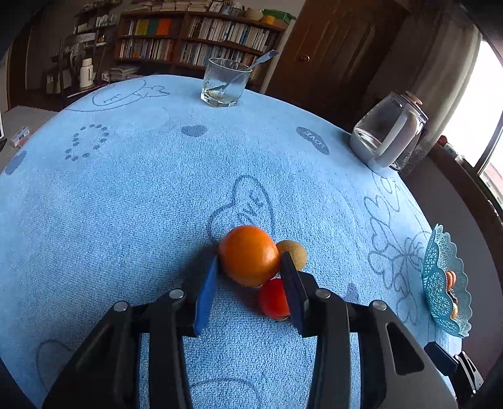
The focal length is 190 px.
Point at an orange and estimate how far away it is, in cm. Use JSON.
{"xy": [248, 254], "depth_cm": 10.9}
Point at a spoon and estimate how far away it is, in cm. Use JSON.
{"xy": [273, 53], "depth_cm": 20.8}
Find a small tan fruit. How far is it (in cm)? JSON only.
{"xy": [297, 252], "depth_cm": 13.3}
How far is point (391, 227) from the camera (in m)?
0.24
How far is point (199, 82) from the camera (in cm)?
33.8
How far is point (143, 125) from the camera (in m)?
0.19
